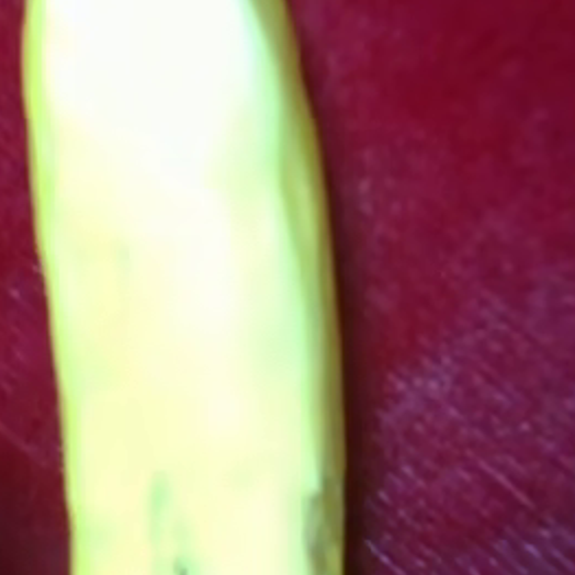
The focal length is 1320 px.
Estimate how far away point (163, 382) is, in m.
0.143
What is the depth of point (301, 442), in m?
0.142
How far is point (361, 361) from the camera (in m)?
0.173
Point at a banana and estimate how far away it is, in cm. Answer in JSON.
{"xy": [176, 192], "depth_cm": 14.2}
